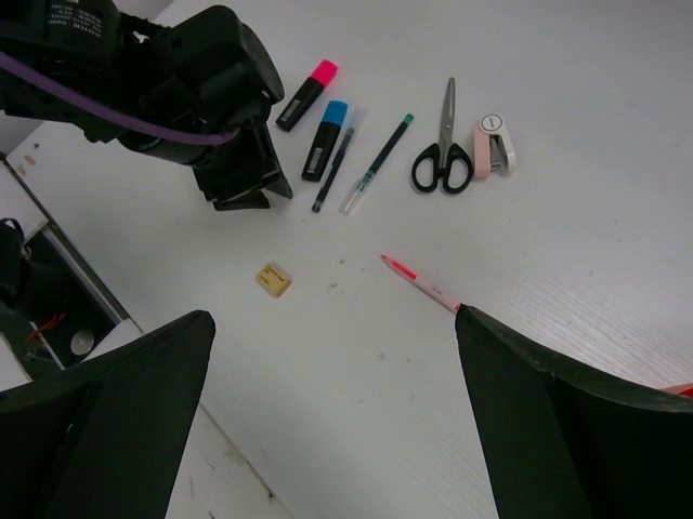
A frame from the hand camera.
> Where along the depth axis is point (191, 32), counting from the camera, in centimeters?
27.4 cm
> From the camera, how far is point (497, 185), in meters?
0.445 m
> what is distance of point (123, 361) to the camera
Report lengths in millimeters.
97 mm
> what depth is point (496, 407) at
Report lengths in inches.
4.3 in
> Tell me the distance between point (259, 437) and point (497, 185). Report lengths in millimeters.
349 mm
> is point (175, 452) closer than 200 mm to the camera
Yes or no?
yes
